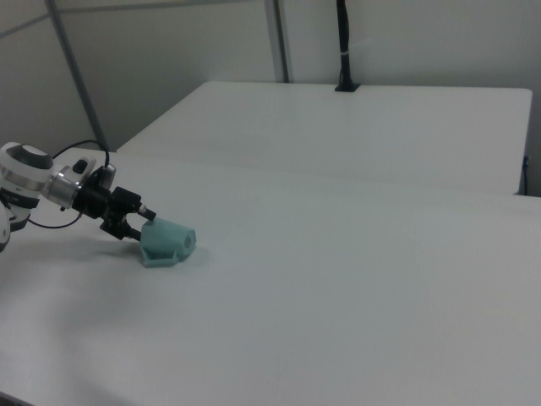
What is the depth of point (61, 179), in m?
1.118
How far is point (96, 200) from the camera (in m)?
1.136
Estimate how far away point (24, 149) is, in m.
1.039
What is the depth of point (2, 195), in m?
1.016
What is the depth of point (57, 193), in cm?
111.9
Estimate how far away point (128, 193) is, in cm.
113.5
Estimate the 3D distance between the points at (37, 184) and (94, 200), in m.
0.128
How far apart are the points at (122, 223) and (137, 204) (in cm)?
9.6
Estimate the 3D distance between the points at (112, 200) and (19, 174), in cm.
19.9
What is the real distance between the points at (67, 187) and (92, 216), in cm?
8.5
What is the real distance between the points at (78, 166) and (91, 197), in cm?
7.4
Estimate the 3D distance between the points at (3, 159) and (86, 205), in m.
0.190
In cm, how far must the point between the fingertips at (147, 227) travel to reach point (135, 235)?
4.6
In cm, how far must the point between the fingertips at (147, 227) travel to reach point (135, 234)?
4.7
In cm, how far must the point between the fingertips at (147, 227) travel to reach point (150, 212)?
5.6
